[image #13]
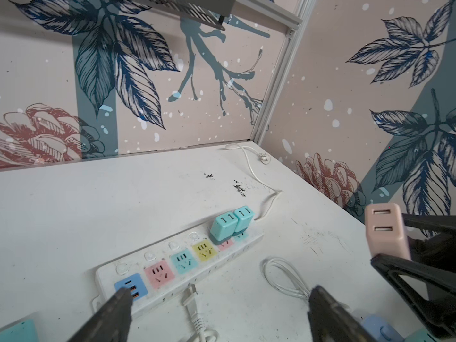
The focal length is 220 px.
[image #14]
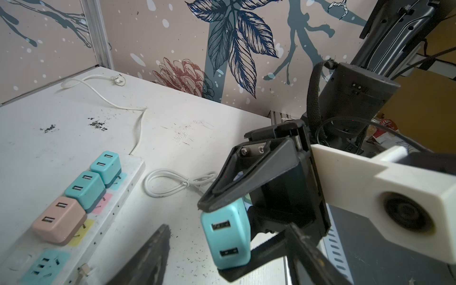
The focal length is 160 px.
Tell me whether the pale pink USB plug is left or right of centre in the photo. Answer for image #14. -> Left.
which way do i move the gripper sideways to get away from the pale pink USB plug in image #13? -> Left.
